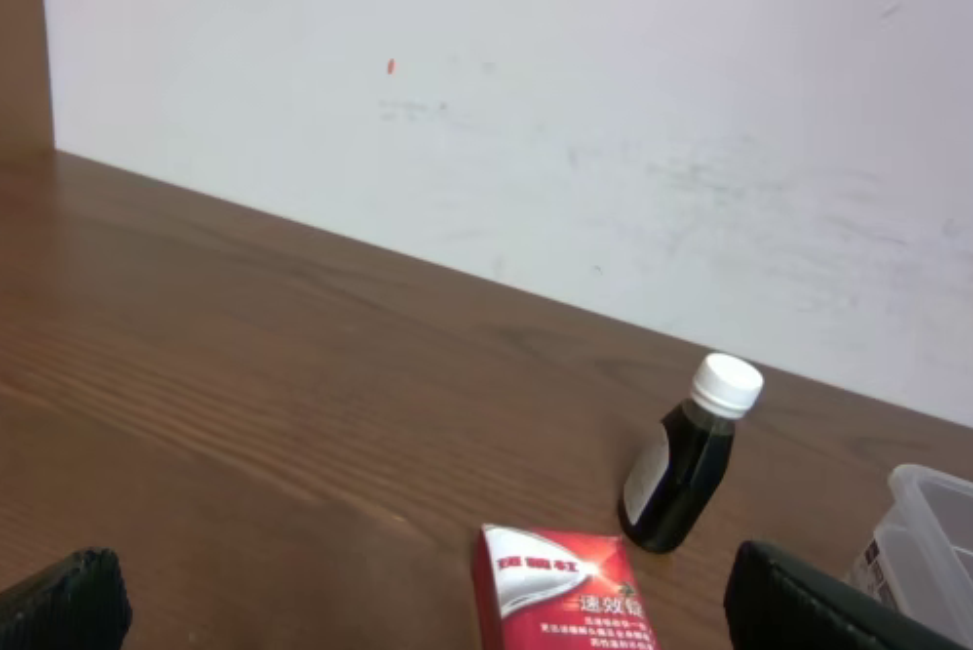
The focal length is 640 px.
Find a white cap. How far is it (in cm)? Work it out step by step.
Position in the image: (726, 379)
Edge pixels: (713, 413), (739, 360)
Apparent span = √((739 − 713)² + (413 − 360)²) = 59 px
Physical span ≈ 2.9 cm
Depth = focal length × physical span ÷ apparent span = 640 × 2.9 ÷ 59 = 31.5 cm
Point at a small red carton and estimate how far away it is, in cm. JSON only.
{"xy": [570, 641], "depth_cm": 24.8}
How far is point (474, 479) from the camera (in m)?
0.37
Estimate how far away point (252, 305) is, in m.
0.49
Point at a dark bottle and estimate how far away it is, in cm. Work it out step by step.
Position in the image: (683, 461)
Edge pixels: (633, 542), (746, 364)
Apparent span = √((746 − 633)² + (542 − 364)²) = 211 px
Physical span ≈ 11.6 cm
Depth = focal length × physical span ÷ apparent span = 640 × 11.6 ÷ 211 = 35.2 cm
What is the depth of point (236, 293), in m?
0.50
